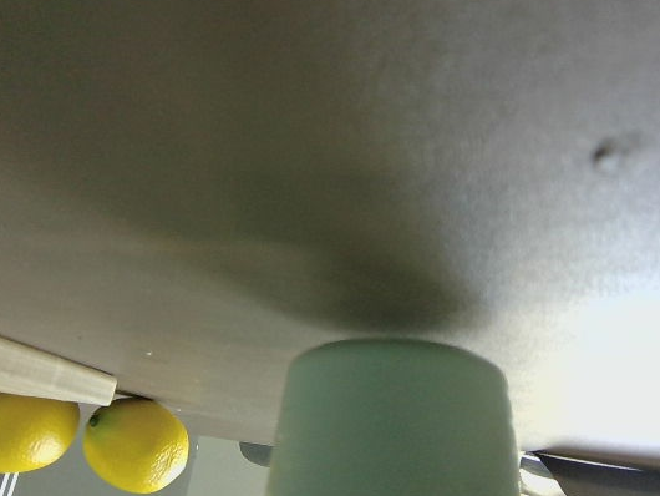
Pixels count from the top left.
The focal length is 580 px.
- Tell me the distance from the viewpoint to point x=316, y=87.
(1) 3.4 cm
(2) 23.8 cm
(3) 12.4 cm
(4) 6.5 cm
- 4
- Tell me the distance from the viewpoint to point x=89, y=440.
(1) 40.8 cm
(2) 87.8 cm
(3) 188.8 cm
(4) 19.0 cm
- 1
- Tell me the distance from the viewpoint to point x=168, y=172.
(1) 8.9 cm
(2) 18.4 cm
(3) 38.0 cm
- 1
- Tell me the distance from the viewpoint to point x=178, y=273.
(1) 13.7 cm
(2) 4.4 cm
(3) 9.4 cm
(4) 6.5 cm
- 1
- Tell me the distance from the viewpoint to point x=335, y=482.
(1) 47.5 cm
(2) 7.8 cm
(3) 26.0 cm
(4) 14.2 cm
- 4
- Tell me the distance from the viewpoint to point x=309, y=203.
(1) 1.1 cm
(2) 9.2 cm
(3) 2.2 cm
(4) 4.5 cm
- 2
